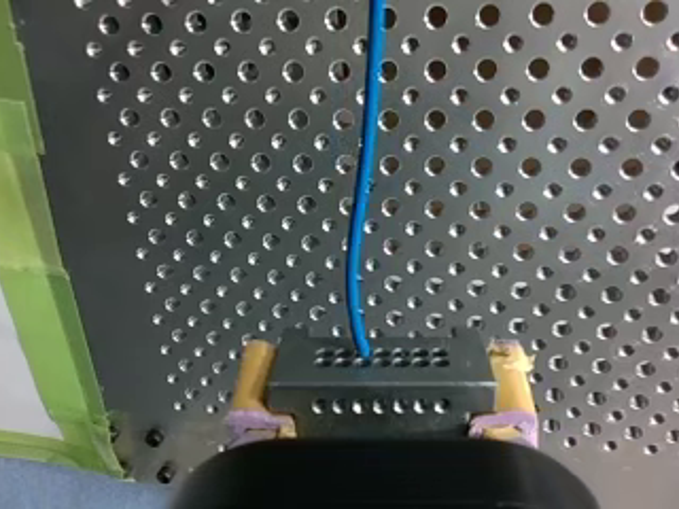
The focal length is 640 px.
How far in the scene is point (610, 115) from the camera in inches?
9.87

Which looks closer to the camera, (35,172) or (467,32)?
(467,32)

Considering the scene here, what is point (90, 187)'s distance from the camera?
32.2 cm

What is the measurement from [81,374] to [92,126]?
6.13 inches

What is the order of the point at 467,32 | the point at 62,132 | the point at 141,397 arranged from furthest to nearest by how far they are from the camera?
the point at 141,397, the point at 62,132, the point at 467,32

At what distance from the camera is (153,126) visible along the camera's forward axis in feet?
0.98

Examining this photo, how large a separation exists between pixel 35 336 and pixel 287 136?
202mm

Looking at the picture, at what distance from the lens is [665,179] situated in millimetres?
257

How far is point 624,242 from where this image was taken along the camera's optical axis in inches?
10.74

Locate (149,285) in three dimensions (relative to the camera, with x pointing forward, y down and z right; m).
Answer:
(0.342, 0.016, -0.099)

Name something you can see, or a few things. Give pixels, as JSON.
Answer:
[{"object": "connector", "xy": [380, 382]}]

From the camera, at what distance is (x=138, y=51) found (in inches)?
11.23

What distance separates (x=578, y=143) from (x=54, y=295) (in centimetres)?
28.1

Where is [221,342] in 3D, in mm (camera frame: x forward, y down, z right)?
(349, 48, -64)

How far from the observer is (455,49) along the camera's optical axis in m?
0.25

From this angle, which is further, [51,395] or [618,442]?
[51,395]

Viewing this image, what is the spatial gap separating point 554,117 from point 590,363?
4.86 inches

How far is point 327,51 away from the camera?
0.27 m
